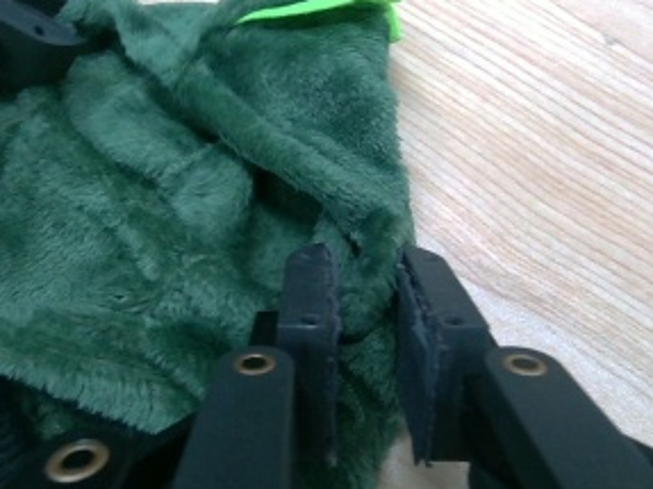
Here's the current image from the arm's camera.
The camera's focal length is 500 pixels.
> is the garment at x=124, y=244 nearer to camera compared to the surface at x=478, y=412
nope
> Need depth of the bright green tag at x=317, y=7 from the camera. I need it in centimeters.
around 10.8 cm
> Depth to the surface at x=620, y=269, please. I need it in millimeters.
around 113 mm
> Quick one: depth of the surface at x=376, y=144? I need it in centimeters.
around 9.7 cm
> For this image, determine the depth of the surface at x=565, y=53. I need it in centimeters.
around 14.0 cm
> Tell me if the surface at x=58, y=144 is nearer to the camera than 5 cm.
nope
